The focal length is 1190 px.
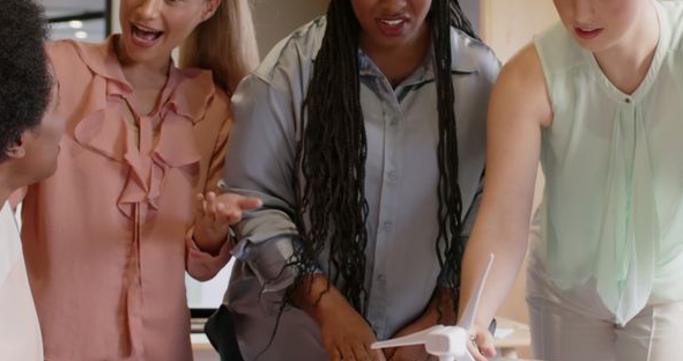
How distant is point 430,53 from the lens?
81.9 inches

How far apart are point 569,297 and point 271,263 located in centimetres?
56

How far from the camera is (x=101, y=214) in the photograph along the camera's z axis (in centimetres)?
207

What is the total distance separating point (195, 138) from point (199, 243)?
21 cm

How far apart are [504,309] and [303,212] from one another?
3147 millimetres

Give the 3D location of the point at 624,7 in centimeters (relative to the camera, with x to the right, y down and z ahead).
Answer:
(46, -28, 191)

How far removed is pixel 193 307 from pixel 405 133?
2203mm

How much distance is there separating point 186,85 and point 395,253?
518 mm

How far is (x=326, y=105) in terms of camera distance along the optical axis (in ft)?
6.71

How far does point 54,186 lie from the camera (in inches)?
81.4

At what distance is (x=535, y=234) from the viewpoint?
7.34 ft

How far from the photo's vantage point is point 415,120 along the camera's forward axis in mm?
2062

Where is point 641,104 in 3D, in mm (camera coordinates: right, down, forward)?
(512, -129, 2006)

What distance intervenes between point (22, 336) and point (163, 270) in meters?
0.43

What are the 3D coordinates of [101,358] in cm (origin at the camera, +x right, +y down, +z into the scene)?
(-41, 30, 206)

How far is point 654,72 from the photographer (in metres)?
2.00

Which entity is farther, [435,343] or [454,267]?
[454,267]

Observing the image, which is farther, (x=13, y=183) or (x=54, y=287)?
(x=54, y=287)

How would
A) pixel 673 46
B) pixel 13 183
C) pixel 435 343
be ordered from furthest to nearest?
pixel 673 46 > pixel 13 183 > pixel 435 343

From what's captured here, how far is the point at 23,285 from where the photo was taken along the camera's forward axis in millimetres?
1747

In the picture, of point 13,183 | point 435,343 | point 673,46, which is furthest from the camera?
point 673,46

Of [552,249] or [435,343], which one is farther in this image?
[552,249]

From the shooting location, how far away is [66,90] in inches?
82.7
